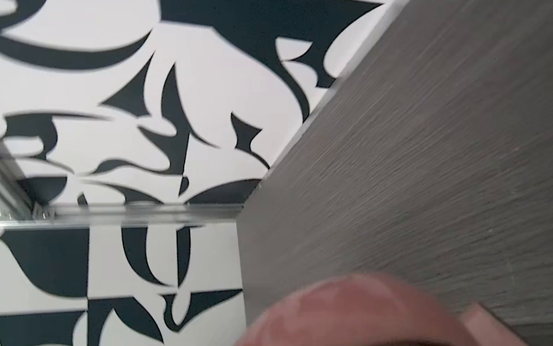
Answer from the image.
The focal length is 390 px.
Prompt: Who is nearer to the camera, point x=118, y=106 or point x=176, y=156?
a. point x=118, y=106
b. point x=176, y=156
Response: a. point x=118, y=106

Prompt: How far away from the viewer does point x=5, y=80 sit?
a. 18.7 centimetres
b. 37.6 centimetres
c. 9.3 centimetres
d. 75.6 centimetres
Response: b. 37.6 centimetres

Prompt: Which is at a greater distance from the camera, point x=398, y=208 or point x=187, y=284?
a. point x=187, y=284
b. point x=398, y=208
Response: a. point x=187, y=284

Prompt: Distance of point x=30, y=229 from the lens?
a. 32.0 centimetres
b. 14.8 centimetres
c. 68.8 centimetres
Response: c. 68.8 centimetres

